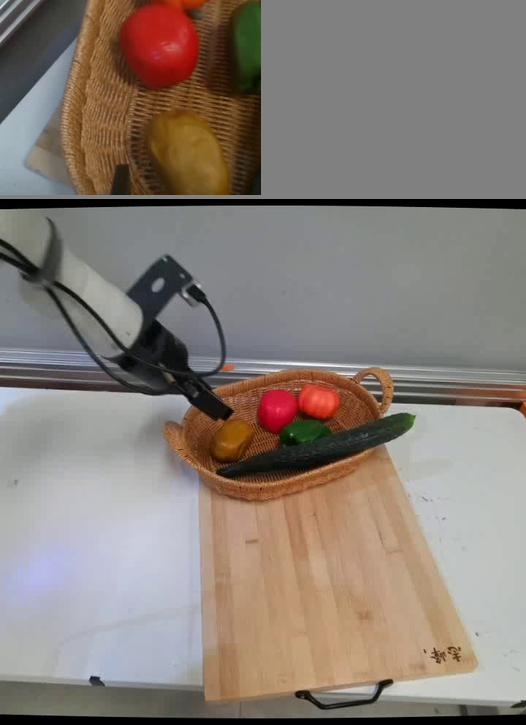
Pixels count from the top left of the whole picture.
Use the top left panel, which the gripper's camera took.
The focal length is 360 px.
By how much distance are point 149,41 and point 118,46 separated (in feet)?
0.214

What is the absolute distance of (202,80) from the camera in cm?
36.3

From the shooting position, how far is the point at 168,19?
1.051 feet

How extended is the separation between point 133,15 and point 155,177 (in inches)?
5.98

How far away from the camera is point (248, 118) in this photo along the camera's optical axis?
1.131ft

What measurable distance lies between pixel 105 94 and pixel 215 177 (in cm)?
13.5

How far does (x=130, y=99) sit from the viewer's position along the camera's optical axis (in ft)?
1.171

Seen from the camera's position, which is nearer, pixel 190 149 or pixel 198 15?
pixel 190 149

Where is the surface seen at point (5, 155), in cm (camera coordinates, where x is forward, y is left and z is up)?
(37.1, 12.8, -6.1)

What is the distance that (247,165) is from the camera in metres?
0.327

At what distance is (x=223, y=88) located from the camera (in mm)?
358

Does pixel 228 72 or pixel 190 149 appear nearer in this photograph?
pixel 190 149

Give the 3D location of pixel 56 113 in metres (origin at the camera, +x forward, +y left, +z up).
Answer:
(0.381, 0.079, -0.017)

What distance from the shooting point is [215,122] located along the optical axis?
34.6cm

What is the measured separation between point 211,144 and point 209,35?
146 mm

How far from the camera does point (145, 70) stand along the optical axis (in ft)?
1.073

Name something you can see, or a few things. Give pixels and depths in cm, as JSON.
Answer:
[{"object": "red bell pepper", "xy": [159, 44], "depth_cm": 31.3}, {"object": "brownish-yellow potato", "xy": [188, 161], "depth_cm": 27.6}]
